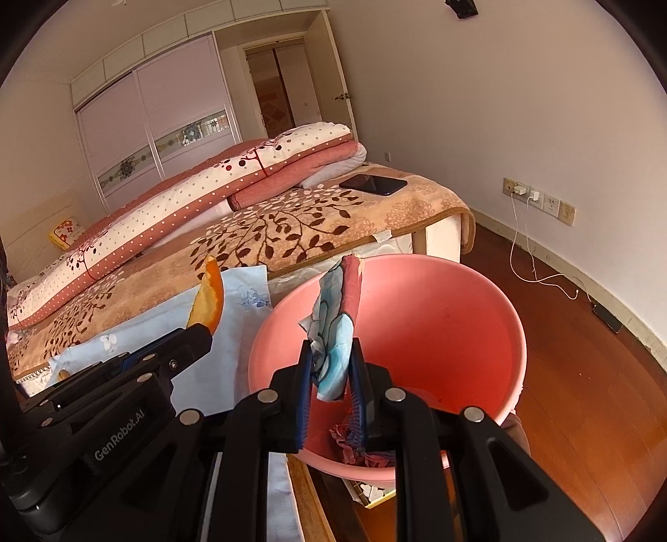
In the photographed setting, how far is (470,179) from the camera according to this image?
49.14 inches

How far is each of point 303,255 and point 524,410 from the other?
690 millimetres

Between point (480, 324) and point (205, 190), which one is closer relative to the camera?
point (480, 324)

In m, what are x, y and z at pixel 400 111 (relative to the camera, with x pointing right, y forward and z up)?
(0.514, 1.538, 1.271)

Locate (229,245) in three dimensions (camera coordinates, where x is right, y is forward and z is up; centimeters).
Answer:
(-19.4, 46.0, 7.2)

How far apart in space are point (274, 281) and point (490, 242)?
3.782ft

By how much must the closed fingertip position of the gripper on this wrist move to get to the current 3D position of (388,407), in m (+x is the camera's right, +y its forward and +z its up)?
(0.017, -0.055, -0.003)

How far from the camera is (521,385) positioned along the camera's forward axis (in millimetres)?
119

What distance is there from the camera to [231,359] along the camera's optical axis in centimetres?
24.1

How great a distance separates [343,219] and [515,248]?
3.495 ft

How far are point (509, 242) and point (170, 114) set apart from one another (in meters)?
2.98

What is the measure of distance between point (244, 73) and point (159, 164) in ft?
4.84

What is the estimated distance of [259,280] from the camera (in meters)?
0.37

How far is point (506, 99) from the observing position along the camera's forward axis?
73.4cm

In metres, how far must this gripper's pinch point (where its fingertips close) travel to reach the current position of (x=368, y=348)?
0.21

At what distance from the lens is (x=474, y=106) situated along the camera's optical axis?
935 mm

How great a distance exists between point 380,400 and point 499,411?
0.09 metres

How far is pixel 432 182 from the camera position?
0.50 metres

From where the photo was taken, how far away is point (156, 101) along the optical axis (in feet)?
5.30

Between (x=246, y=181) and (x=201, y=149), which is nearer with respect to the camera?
(x=246, y=181)

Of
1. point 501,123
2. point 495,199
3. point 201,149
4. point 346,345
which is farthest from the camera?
point 201,149

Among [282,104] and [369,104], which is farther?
[282,104]

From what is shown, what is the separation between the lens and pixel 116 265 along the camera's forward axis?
1.811 feet

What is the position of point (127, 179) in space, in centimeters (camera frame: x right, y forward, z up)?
(-216.5, 192.6, 110.5)

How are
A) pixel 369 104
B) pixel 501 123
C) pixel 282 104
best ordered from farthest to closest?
pixel 282 104, pixel 369 104, pixel 501 123

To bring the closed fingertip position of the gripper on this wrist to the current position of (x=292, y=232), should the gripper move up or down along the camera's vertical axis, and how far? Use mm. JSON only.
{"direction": "up", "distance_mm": 127}

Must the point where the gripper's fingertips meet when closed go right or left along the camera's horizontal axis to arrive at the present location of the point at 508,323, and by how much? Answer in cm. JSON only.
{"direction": "right", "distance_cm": 14.0}
